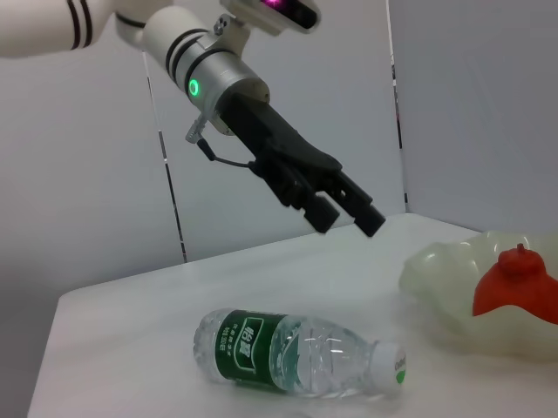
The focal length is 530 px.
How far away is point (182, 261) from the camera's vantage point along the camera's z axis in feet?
2.862

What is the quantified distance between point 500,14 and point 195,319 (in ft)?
1.705

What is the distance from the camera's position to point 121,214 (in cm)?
83.5

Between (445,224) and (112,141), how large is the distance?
0.536 m

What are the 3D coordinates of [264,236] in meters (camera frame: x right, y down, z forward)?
(-0.035, 0.045, 0.904)

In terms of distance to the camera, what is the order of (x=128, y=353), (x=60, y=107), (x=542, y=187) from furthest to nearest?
(x=60, y=107) > (x=542, y=187) > (x=128, y=353)

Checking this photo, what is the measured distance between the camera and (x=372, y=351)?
39.5cm

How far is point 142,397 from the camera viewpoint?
45.8 cm

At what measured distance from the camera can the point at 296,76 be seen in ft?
2.836

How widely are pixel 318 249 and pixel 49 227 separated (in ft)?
1.346

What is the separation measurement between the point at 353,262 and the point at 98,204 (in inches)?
15.86

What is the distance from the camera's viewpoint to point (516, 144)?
674 millimetres

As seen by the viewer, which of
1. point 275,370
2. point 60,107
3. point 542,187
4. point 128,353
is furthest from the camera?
point 60,107

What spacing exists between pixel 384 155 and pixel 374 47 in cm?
18.2

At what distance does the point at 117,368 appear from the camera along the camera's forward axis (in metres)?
0.518

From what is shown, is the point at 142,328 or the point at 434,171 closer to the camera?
the point at 142,328

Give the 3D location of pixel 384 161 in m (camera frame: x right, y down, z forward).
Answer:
(0.175, -0.086, 0.930)

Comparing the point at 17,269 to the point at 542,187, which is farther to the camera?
the point at 17,269

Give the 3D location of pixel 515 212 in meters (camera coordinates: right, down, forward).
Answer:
(0.304, 0.003, 0.701)

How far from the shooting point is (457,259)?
558 mm

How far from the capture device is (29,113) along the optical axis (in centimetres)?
77.4

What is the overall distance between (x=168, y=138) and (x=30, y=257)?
274 mm

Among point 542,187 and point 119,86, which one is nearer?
point 542,187
